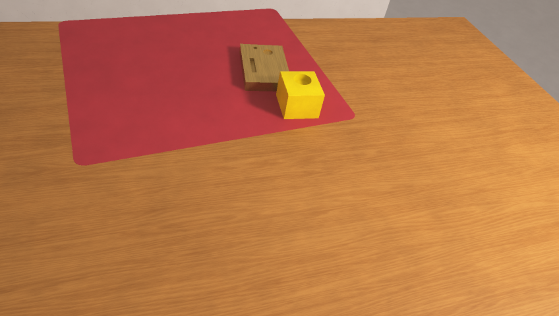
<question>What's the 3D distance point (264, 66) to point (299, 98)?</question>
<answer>122 mm</answer>
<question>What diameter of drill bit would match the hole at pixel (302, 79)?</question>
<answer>28 mm</answer>
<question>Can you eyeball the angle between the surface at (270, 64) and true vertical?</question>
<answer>90 degrees</answer>
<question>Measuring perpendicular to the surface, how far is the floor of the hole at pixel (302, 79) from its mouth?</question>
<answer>12 mm</answer>
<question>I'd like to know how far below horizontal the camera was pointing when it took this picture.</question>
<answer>45 degrees</answer>
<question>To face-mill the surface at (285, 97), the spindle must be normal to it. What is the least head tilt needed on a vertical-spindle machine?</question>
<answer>90 degrees</answer>
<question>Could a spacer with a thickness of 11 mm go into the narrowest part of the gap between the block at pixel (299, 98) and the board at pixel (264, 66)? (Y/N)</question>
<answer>N</answer>
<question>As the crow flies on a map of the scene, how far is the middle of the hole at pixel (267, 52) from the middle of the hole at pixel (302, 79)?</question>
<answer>123 mm</answer>
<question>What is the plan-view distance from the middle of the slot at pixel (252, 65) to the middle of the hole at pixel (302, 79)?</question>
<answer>101 mm</answer>
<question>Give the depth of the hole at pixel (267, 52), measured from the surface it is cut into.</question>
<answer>3 mm</answer>
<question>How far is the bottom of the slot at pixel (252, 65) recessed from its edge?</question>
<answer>6 mm</answer>
